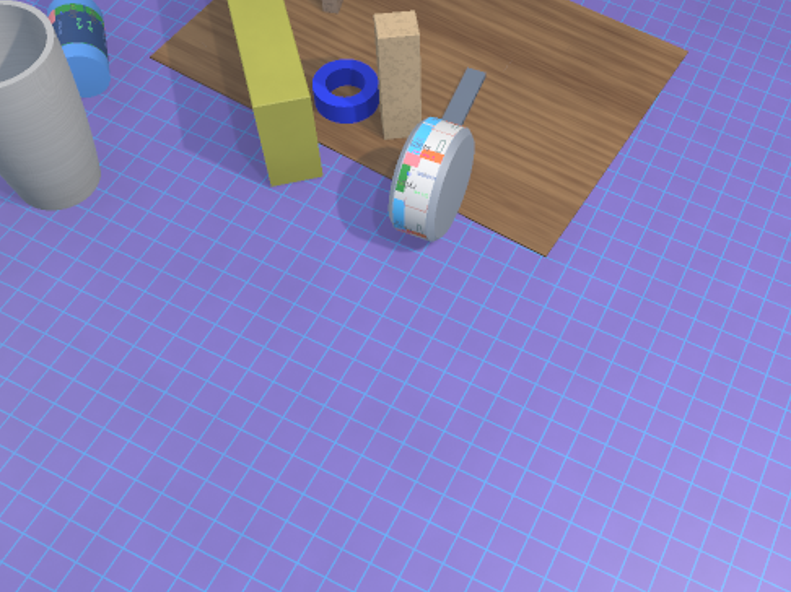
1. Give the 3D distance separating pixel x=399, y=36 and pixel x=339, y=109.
10.4 centimeters
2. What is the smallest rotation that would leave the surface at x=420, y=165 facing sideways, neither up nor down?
62°
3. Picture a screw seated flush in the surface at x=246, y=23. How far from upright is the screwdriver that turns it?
0°
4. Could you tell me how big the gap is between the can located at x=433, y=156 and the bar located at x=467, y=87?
4.3 centimeters
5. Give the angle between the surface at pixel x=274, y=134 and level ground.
90°
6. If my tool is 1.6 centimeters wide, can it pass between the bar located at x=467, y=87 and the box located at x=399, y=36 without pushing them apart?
no
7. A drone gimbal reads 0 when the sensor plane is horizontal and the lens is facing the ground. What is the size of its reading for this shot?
33°
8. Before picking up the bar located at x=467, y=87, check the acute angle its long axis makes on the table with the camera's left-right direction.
68°
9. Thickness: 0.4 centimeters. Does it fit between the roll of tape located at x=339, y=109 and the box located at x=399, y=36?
yes
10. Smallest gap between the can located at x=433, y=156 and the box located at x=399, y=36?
3.8 centimeters
